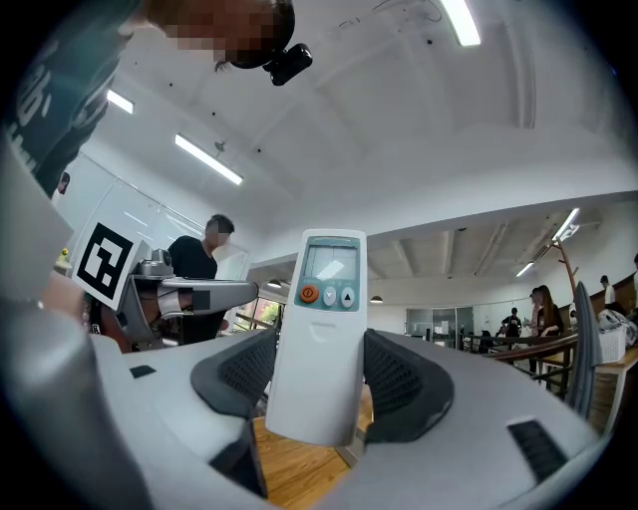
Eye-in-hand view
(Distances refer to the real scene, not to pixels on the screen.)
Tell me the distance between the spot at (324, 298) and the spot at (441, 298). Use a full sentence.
From the spot at (324, 298) to the spot at (441, 298) it is 23.4 feet.
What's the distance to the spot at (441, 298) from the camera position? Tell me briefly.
The depth at the spot at (441, 298) is 16.4 feet.
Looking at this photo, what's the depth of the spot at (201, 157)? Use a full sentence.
The distance from the camera to the spot at (201, 157) is 5.2 feet.
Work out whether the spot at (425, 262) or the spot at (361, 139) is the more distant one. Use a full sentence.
Out of the spot at (425, 262) and the spot at (361, 139), the one further from the camera is the spot at (425, 262).
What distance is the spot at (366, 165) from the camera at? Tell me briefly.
The depth of the spot at (366, 165) is 7.1 feet.
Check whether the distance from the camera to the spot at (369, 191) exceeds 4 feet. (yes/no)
yes
